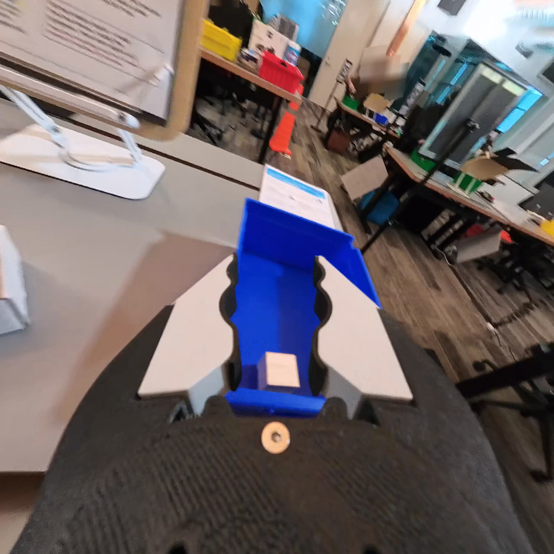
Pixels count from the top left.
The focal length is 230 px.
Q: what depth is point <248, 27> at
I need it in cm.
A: approx. 181 centimetres
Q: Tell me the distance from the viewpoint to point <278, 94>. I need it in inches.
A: approx. 59 inches
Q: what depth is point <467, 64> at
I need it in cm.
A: approx. 495 centimetres
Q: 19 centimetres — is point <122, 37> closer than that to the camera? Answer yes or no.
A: no
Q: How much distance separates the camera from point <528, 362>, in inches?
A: approx. 44 inches
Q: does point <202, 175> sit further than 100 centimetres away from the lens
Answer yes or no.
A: no
